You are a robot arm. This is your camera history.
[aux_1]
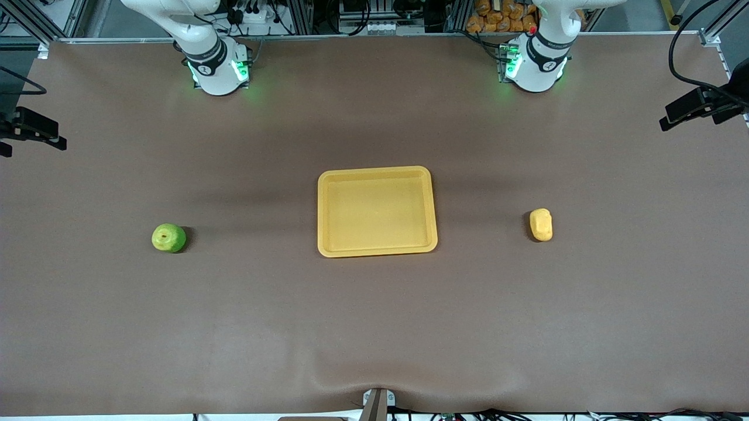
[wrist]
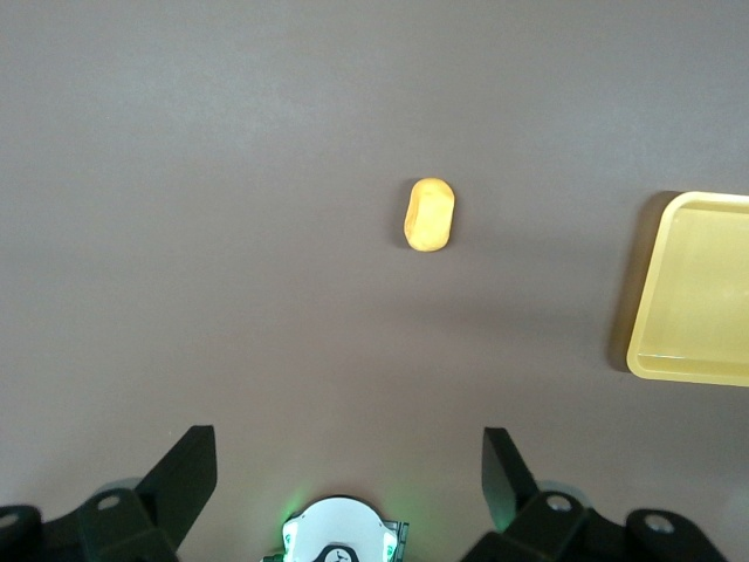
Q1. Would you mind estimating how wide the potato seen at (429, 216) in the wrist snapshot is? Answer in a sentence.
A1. The span of the potato seen at (429, 216) in the wrist snapshot from edge to edge is 61 mm.

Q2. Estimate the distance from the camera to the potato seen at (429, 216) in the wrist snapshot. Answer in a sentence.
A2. The potato seen at (429, 216) in the wrist snapshot sits 564 mm from the camera.

